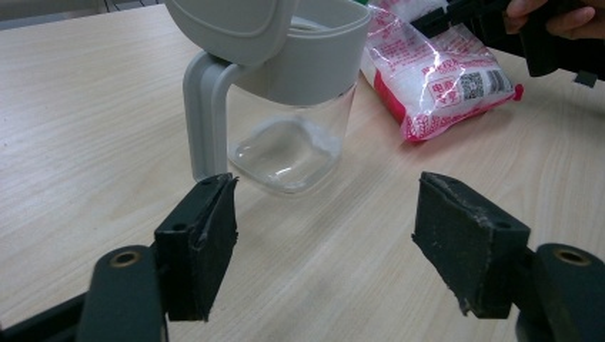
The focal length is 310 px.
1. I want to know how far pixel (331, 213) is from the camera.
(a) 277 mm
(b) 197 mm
(b) 197 mm
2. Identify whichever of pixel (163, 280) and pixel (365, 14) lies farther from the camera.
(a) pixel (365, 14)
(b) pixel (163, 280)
(a) pixel (365, 14)
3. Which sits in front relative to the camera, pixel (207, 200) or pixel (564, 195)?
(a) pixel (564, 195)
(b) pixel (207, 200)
(b) pixel (207, 200)
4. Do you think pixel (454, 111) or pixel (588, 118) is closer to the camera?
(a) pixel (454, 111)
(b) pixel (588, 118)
(a) pixel (454, 111)
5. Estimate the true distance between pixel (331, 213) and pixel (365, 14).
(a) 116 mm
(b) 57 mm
(a) 116 mm
